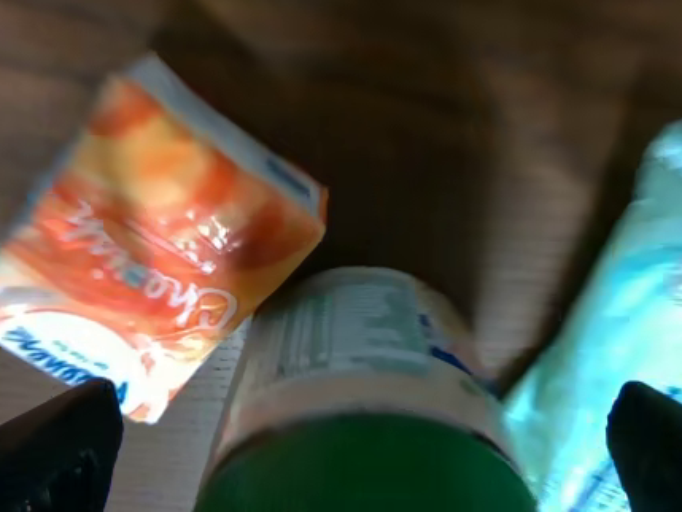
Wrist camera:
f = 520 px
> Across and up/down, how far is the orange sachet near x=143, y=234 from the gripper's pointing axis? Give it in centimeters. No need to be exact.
Go 5 centimeters left and 2 centimeters up.
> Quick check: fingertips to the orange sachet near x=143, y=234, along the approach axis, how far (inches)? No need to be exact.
1 inch.
